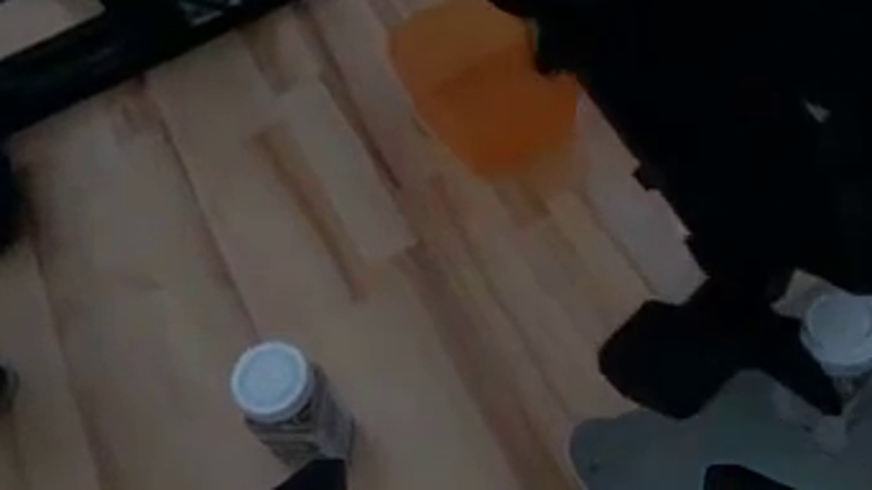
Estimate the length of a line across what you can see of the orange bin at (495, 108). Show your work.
Physical span ≈ 14.9 cm
Edge pixels: (421, 12), (544, 155)
Span in pixels = √((544 - 421)² + (155 - 12)²) = 189 px
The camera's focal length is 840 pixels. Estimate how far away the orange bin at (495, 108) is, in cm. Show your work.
Depth = focal length · physical span / span in pixels = 840 · 14.9 / 189 = 66.2 cm
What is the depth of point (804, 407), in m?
0.441
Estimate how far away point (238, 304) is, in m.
0.619
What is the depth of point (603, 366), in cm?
36.7
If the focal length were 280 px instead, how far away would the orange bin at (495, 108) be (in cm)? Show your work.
Depth = focal length · physical span / span in pixels = 280 · 14.9 / 189 = 22.1 cm
